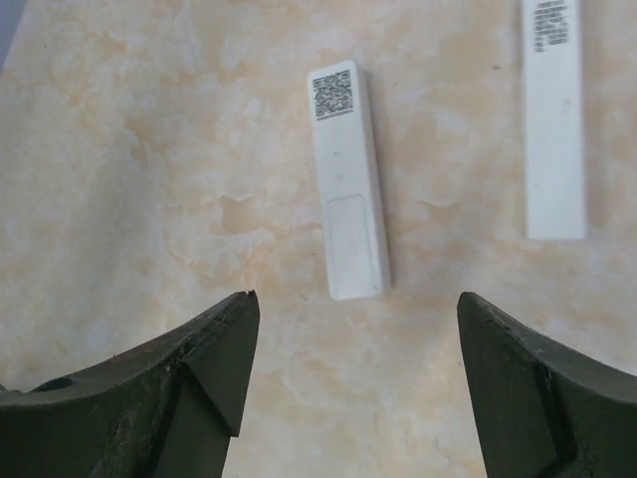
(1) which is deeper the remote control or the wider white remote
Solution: wider white remote
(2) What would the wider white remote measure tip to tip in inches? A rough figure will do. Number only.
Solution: 6
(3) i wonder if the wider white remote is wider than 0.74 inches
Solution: Yes.
